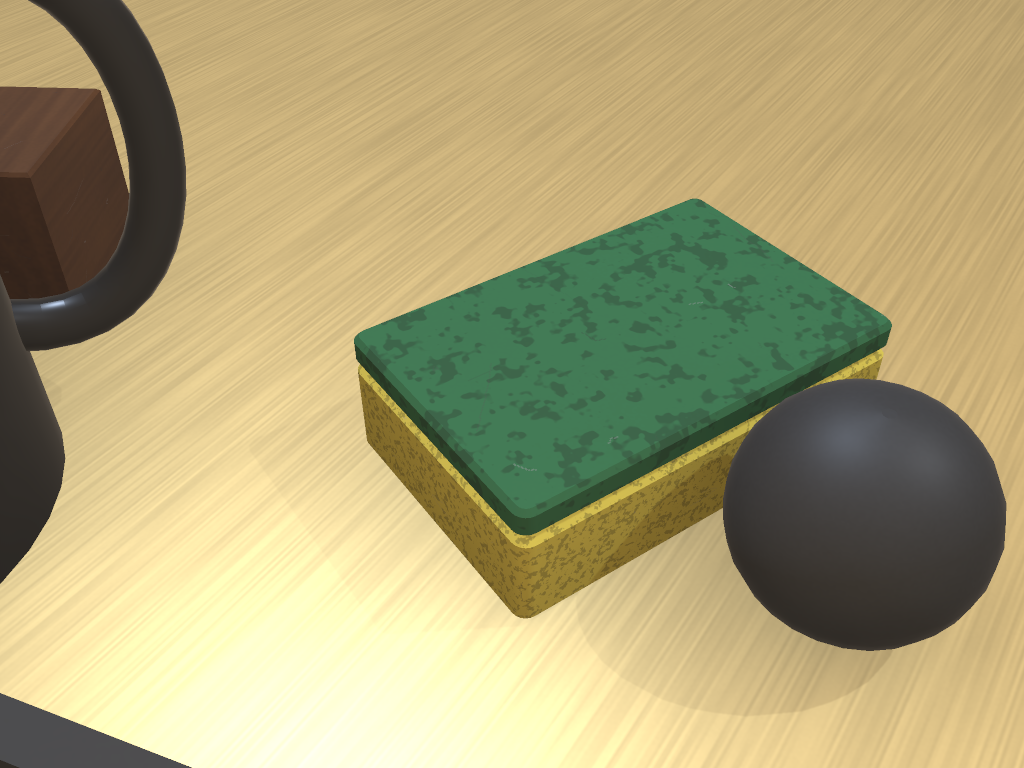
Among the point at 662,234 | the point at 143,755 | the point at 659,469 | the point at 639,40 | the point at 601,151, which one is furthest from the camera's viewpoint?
the point at 639,40

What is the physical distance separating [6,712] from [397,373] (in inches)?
4.28

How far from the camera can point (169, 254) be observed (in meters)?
0.20

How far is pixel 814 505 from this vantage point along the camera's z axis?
15.3 centimetres

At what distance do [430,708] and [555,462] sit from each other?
0.143 feet

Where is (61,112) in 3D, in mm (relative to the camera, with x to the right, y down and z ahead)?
(-100, -60, 236)

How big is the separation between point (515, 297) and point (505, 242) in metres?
0.07

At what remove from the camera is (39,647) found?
6.97 inches

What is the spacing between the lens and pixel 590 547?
0.581ft

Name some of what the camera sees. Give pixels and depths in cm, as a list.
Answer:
- sponge (601,392): 18.2 cm

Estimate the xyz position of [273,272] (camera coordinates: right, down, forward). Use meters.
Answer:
(-0.058, -0.027, 0.259)

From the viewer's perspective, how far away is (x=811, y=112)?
1.053ft

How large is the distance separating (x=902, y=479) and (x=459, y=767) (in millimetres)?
78

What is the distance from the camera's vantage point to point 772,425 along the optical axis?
0.541 feet

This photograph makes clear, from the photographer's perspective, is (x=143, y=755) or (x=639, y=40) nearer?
(x=143, y=755)

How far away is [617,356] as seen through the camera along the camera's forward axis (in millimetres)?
190

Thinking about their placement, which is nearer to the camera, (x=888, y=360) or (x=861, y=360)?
(x=861, y=360)

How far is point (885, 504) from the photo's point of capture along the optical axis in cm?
14.9
